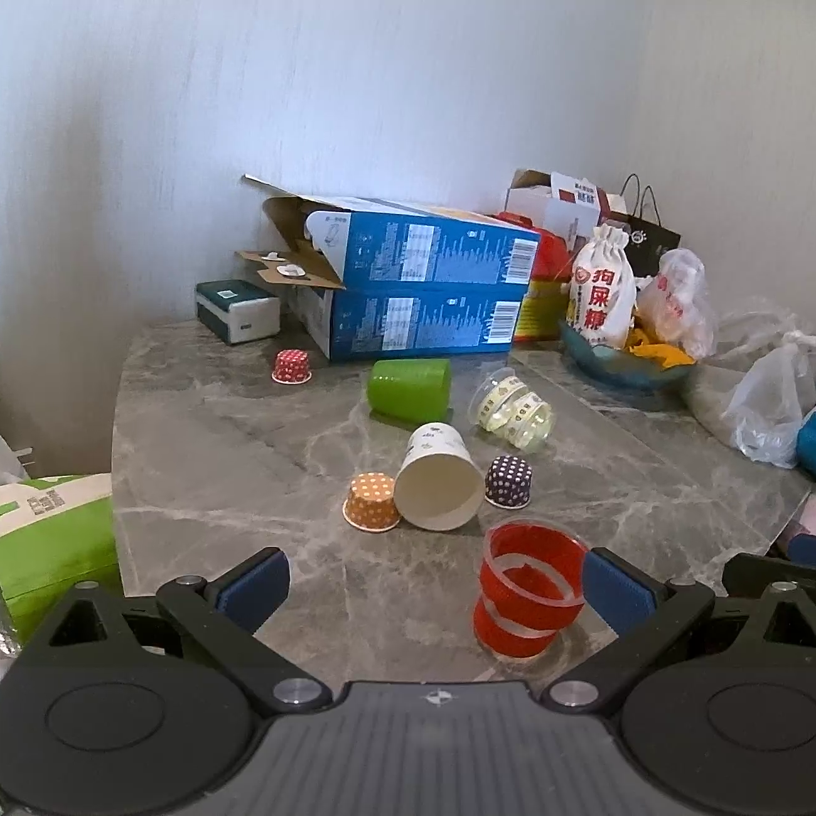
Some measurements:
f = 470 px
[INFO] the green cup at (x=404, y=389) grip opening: 3.4 inches
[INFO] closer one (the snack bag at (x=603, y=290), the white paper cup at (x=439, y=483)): The white paper cup
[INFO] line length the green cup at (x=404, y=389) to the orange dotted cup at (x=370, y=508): 6.4 inches
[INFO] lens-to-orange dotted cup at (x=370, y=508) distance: 14.0 inches
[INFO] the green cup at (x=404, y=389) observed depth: 18.7 inches
